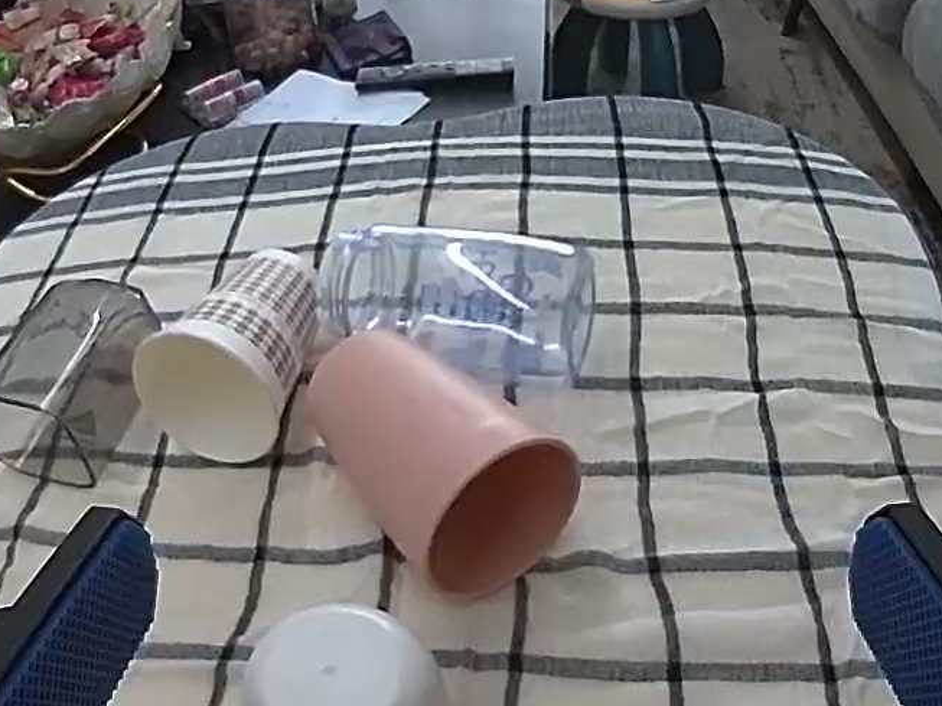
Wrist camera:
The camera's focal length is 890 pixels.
**Question:** Which direction, right or left, must x grow across the image so that the paper cup at [219, 371] gets a smaller x than the pink cup at [445, 443]?
**Answer:** Right.

**Question:** If the photo is rotated 180 degrees, on which side of the pink cup at [445, 443] does the paper cup at [219, 371] appear, right or left?
**Answer:** Right.

